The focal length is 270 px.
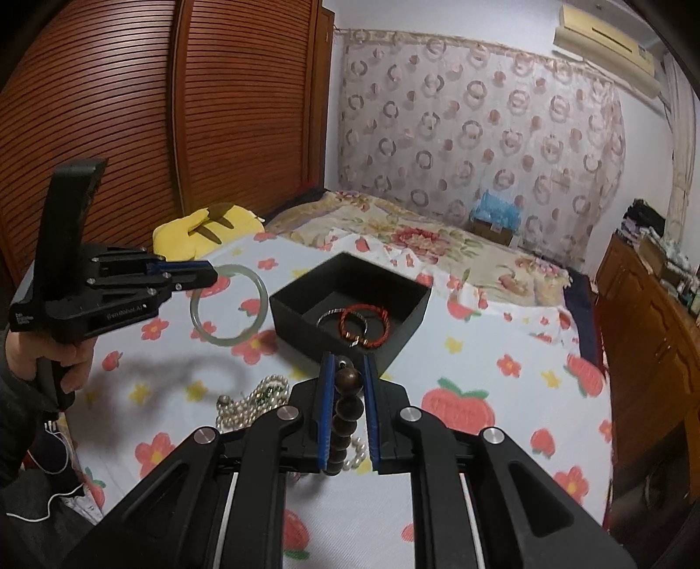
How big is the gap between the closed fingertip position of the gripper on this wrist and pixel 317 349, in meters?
0.136

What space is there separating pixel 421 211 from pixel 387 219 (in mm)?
893

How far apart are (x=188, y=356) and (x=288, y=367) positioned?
4.83 inches

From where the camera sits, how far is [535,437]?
0.653 feet

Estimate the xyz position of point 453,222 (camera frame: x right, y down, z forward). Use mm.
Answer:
(839, -588, 1993)

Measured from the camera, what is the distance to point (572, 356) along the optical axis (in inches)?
11.08

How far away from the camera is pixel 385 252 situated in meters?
1.024

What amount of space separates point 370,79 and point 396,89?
24.4 centimetres

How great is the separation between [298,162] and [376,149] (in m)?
1.026

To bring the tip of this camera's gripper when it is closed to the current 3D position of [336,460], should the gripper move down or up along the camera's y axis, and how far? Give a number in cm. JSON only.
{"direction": "down", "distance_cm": 6.2}

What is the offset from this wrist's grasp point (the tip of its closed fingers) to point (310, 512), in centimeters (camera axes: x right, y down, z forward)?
(-3.0, 13.0, 2.7)

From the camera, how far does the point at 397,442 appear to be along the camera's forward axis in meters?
0.069

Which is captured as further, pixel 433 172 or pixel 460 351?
pixel 433 172

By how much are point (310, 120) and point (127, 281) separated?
1.344m

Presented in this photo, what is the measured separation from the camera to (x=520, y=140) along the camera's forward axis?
1.386 m

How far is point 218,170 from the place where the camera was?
86.0cm

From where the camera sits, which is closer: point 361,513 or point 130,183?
point 361,513

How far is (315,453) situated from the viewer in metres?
0.065

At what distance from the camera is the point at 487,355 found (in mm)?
291

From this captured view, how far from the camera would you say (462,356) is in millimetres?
289

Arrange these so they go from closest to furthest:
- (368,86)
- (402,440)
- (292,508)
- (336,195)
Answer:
(402,440)
(292,508)
(336,195)
(368,86)

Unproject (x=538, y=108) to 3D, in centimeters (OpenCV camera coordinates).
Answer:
(131.9, -129.9, 116.7)

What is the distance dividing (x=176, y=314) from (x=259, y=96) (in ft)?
3.311

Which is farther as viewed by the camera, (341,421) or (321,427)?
(341,421)

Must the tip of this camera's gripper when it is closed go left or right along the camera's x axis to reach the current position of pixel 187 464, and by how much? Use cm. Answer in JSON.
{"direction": "left", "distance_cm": 4.4}

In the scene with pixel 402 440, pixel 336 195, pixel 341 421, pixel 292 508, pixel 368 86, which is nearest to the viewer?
pixel 402 440

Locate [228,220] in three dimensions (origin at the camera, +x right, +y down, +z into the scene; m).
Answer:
(-0.355, -0.222, 0.719)
